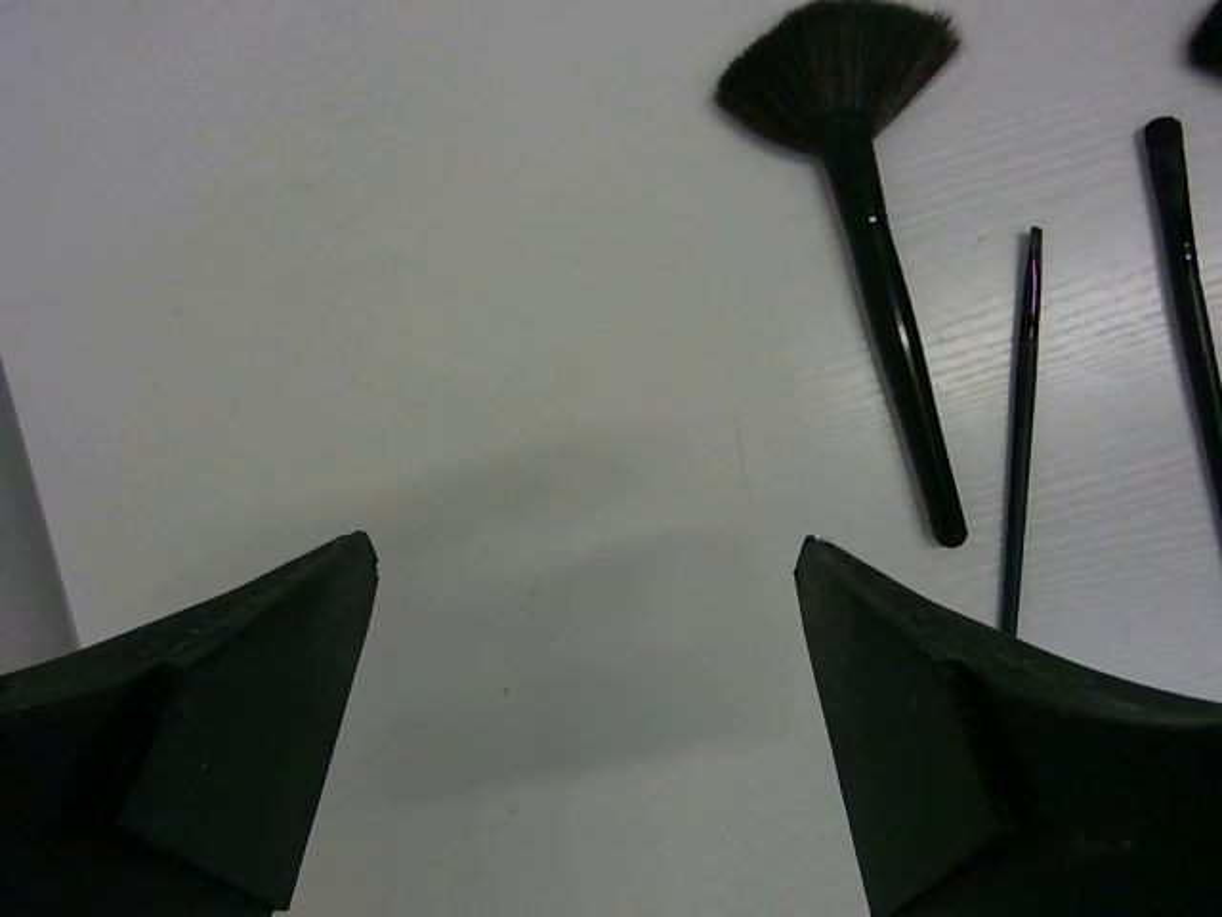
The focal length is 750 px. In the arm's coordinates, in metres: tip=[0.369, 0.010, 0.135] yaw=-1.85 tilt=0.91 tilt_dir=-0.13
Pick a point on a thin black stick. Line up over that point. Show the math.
Thin black stick: pixel (1022, 421)
Spot straight below the gripper: (667, 519)
Offset right in the picture ≈ 0.120 m
Offset up in the picture ≈ 0.033 m
Picture right, in the arm's axes = (cos(yaw), sin(yaw)) = (cos(-1.85), sin(-1.85)) = (-0.276, -0.961)
Picture up, in the arm's axes = (-sin(yaw), cos(yaw)) = (0.961, -0.276)
Move = offset right * picture right + offset up * picture up = 0.120 * (-0.276, -0.961) + 0.033 * (0.961, -0.276) = (-0.001, -0.124) m
Goal = tip + move = (0.369, 0.010) + (-0.001, -0.124) = (0.368, -0.114) m
Length of the move = sqrt((-0.001)^2 + (-0.124)^2) = 0.124 m
Lined up before moving (within 0.02 m)? 0.124 >= 0.02, so no
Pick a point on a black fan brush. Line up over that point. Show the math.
Black fan brush: pixel (841, 77)
Spot straight below the gripper: (667, 519)
Offset right in the picture ≈ 0.063 m
Offset up in the picture ≈ 0.150 m
Picture right, in the arm's axes = (cos(yaw), sin(yaw)) = (cos(-1.85), sin(-1.85)) = (-0.276, -0.961)
Picture up, in the arm's axes = (-sin(yaw), cos(yaw)) = (0.961, -0.276)
Move = offset right * picture right + offset up * picture up = 0.063 * (-0.276, -0.961) + 0.150 * (0.961, -0.276) = (0.127, -0.102) m
Goal = tip + move = (0.369, 0.010) + (0.127, -0.102) = (0.496, -0.092) m
Length of the move = sqrt(0.127^2 + (-0.102)^2) = 0.163 m
Lined up before moving (within 0.02 m)? 0.163 >= 0.02, so no
